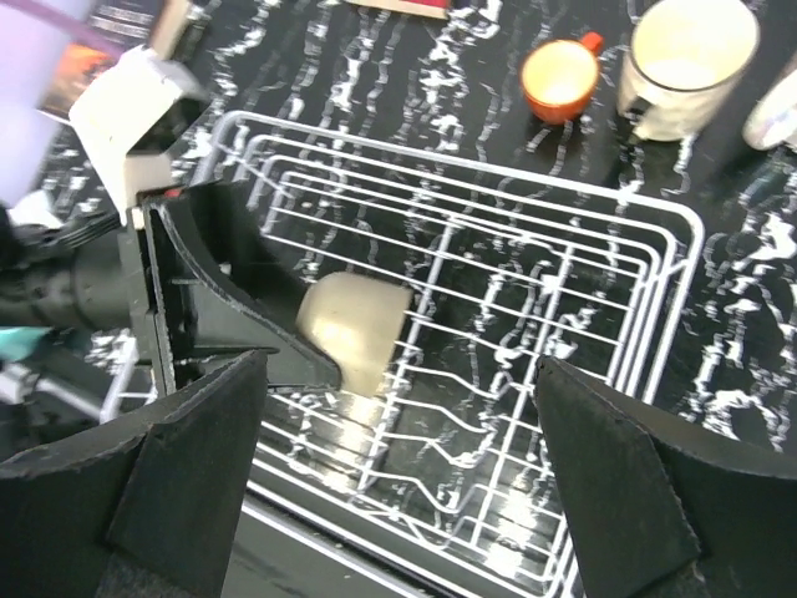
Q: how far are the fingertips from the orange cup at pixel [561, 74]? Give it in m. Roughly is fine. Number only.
0.38
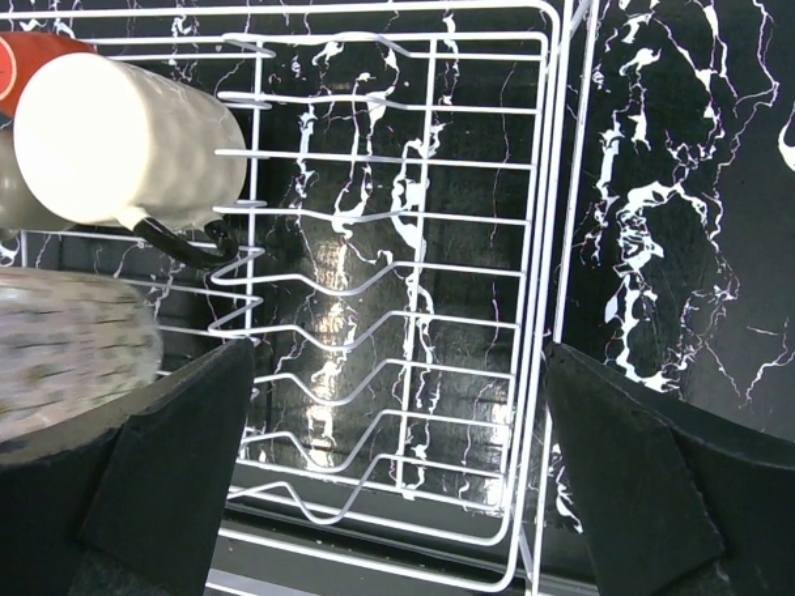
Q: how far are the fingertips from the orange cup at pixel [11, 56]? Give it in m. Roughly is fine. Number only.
0.30
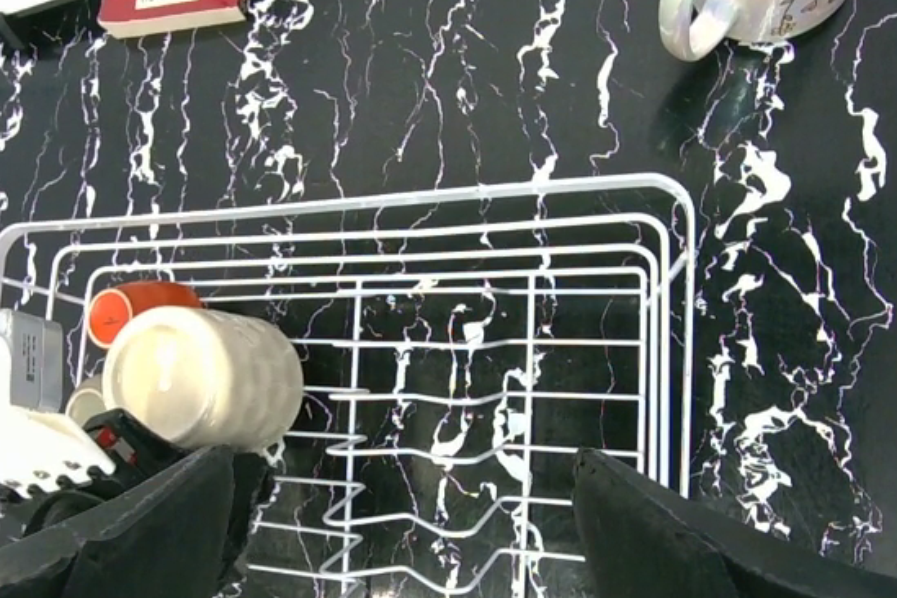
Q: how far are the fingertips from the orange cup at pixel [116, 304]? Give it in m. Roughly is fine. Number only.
0.32
